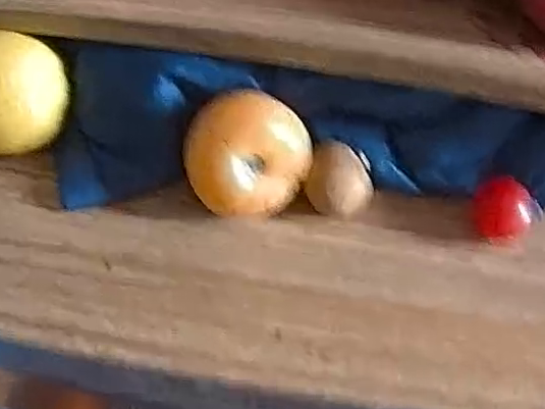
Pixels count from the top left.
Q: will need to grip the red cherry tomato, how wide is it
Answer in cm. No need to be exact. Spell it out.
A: three centimetres
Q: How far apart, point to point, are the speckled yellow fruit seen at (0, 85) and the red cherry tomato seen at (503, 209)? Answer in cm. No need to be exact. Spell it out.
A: twenty-one centimetres
